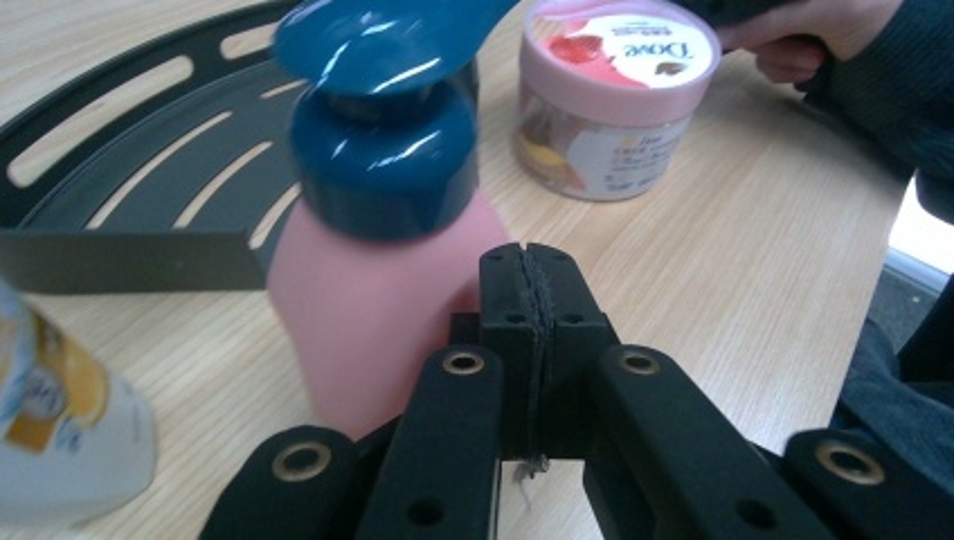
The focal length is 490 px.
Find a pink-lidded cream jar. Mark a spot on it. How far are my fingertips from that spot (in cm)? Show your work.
Where the fingertips would meet: pixel (519, 302), depth: about 11.4 cm
Pink-lidded cream jar: pixel (617, 57), depth: about 22.6 cm
Ahead = object depth - fingertip depth = 22.6 - 11.4 = 11.2 cm
Right of the fingertips: about 5.5 cm
Down from the fingertips: about -10.6 cm
Distance = sqrt(ahead^2 + right^2 + down^2) = sqrt(11.2^2 + 5.5^2 + (-10.6)^2) = 16.4 cm
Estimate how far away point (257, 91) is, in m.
0.31
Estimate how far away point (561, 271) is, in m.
0.10
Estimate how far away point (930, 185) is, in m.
0.28
